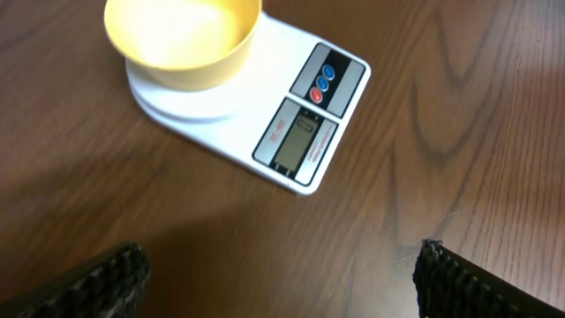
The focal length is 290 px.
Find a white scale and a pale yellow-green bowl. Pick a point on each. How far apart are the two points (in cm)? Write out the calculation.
White scale: pixel (259, 118), depth ≈ 25.3 cm
Pale yellow-green bowl: pixel (185, 38), depth ≈ 25.5 cm
Difference across the image ≈ 9.8 cm
Depth difference = 25.5 - 25.3 = 0.2 cm
Straight-line distance = √(difference across the image² + depth difference²) = √(9.8² + 0.2²) = 9.8 cm
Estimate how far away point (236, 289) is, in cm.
22.3
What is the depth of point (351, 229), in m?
0.242
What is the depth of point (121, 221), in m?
0.241
